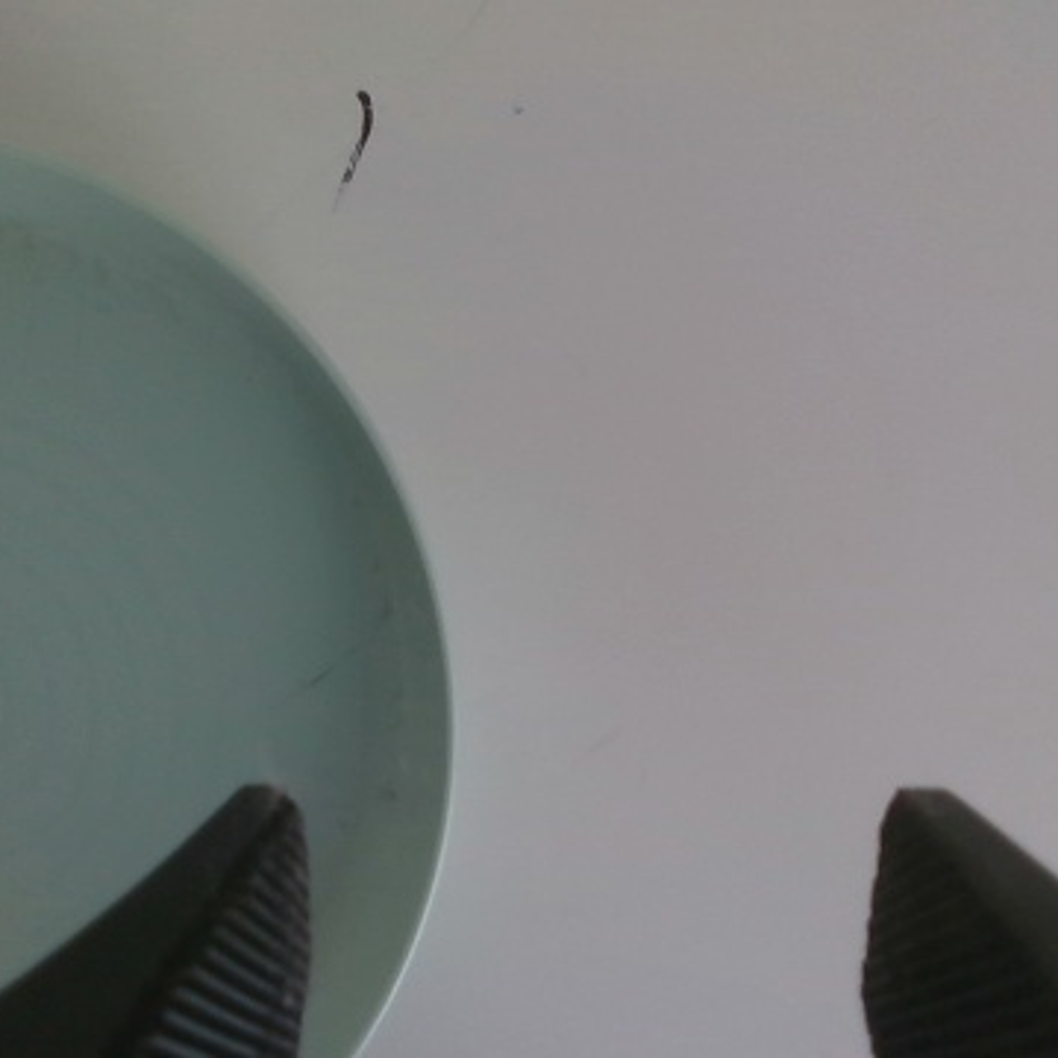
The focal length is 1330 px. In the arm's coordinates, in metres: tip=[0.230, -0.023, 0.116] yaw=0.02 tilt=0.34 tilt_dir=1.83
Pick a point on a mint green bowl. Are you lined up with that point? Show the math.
Mint green bowl: pixel (7, 601)
Spot straight below the gripper: (615, 695)
Gap right in the picture ≈ -0.105 m
Gap up in the picture ≈ 0.015 m
Picture right, in the arm's axes = (cos(yaw), sin(yaw)) = (cos(0.02), sin(0.02)) = (1.000, 0.020)
Picture up, in the arm's axes = (-sin(yaw), cos(yaw)) = (-0.020, 1.000)
Move = gap right × picture right + gap up × picture up = -0.105 × (1.000, 0.020) + 0.015 × (-0.020, 1.000) = (-0.105, 0.013) m
Target = tip + move = (0.230, -0.023) + (-0.105, 0.013) = (0.125, -0.010) m
Length of the move = √((-0.105)² + 0.013²) = 0.106 m
Lined up (within 0.02 m)? 0.106 ≥ 0.02, so no
